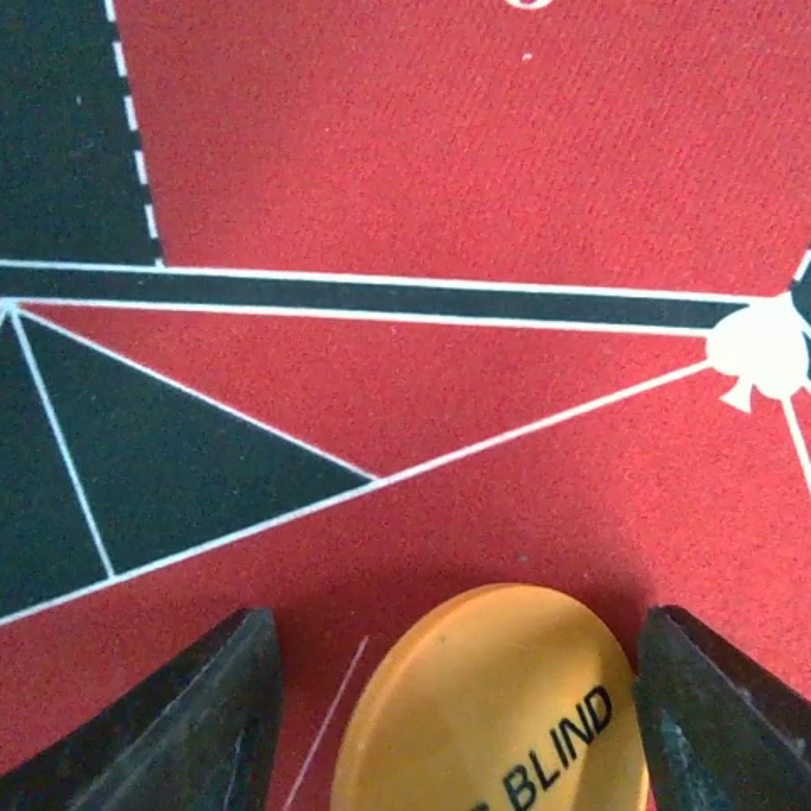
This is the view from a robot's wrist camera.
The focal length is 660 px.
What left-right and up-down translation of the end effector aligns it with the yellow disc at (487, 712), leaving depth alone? The offset is 0.4 centimeters to the right and 0.2 centimeters down.
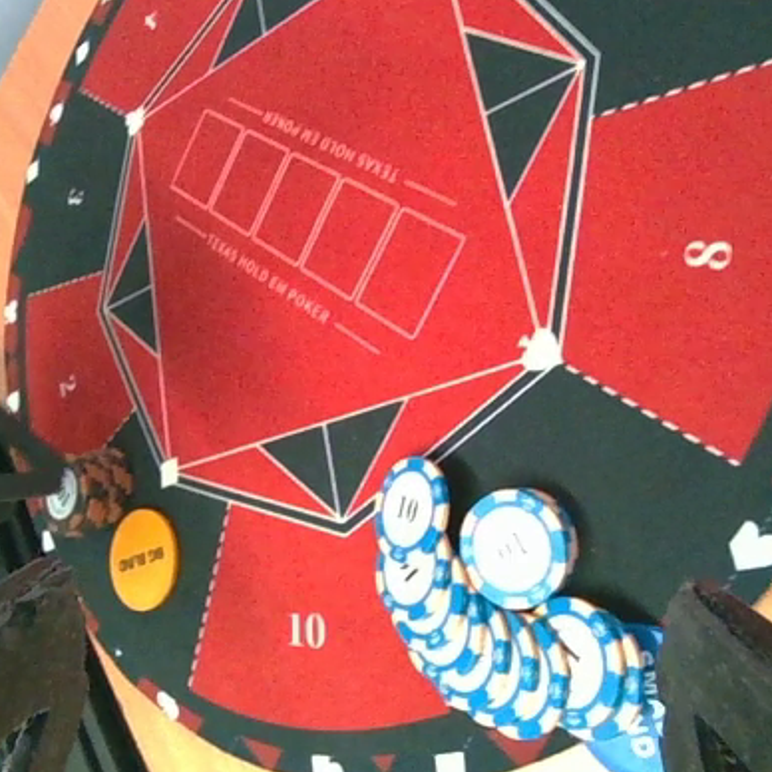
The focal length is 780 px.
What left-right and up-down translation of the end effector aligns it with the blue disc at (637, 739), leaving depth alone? The offset is 8.1 centimeters to the right and 14.7 centimeters down.
